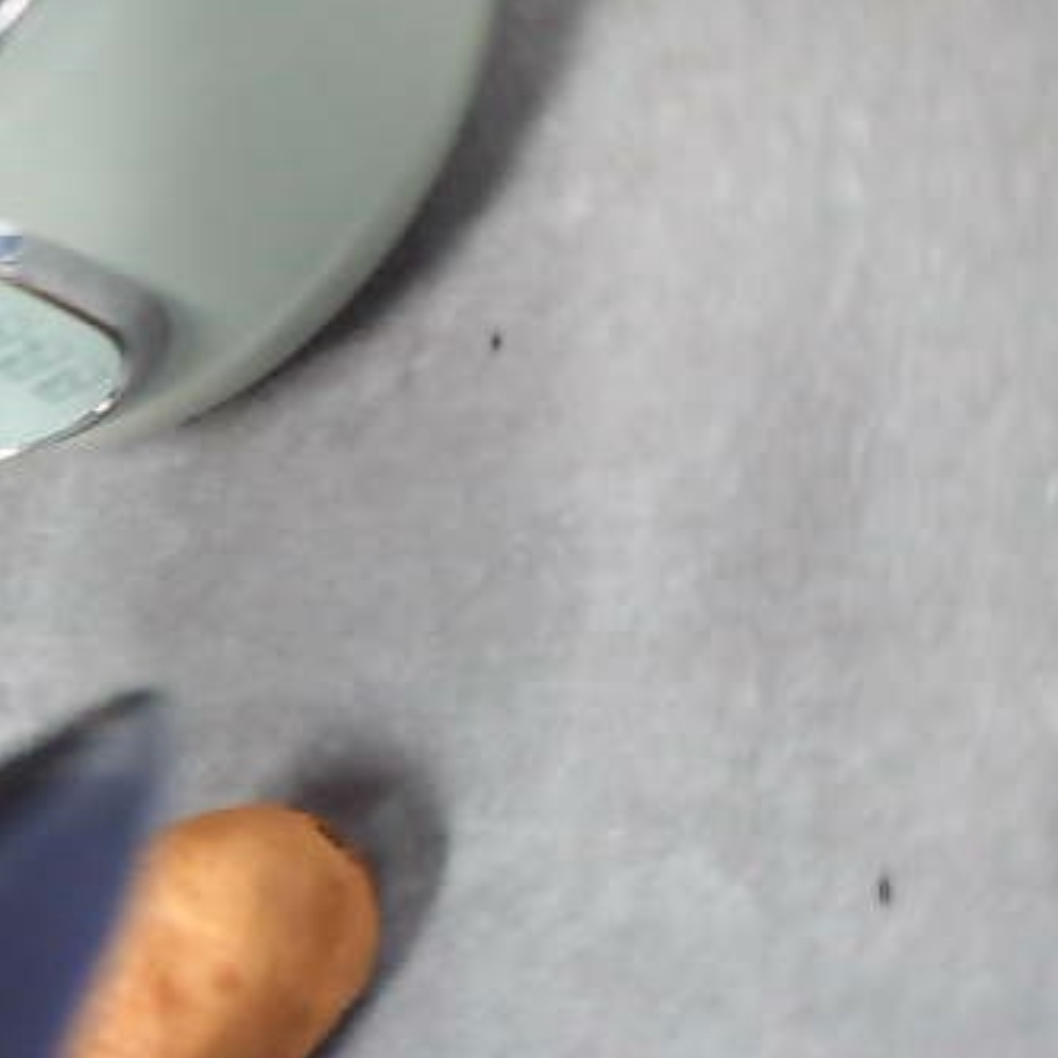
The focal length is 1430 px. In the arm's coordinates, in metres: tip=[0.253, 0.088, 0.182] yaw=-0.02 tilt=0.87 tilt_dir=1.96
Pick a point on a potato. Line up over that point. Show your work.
Potato: at (211, 983)
Spot straight below the gripper: (1005, 910)
Error right in the picture ≈ -0.153 m
Error up in the picture ≈ -0.013 m
Picture right, in the arm's axes = (cos(yaw), sin(yaw)) = (cos(-0.02), sin(-0.02)) = (1.000, -0.020)
Picture up, in the arm's axes = (-sin(yaw), cos(yaw)) = (0.020, 1.000)
Move = error right × picture right + error up × picture up = -0.153 × (1.000, -0.020) + (-0.013) × (0.020, 1.000) = (-0.153, -0.010) m
Target = tip + move = (0.253, 0.088) + (-0.153, -0.010) = (0.100, 0.078) m
Length of the move = √((-0.153)² + (-0.010)²) = 0.153 m
Lined up to begin with (within 0.02 m)? 0.153 ≥ 0.02, so no
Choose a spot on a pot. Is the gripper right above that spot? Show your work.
Pot: at (195, 106)
Spot straight below the gripper: (1005, 910)
Error right in the picture ≈ -0.135 m
Error up in the picture ≈ 0.159 m
Picture right, in the arm's axes = (cos(yaw), sin(yaw)) = (cos(-0.02), sin(-0.02)) = (1.000, -0.020)
Picture up, in the arm's axes = (-sin(yaw), cos(yaw)) = (0.020, 1.000)
Move = error right × picture right + error up × picture up = -0.135 × (1.000, -0.020) + 0.159 × (0.020, 1.000) = (-0.132, 0.162) m
Target = tip + move = (0.253, 0.088) + (-0.132, 0.162) = (0.121, 0.250) m
Length of the move = √((-0.132)² + 0.162²) = 0.209 m
Lined up (within 0.02 m)? 0.209 ≥ 0.02, so no
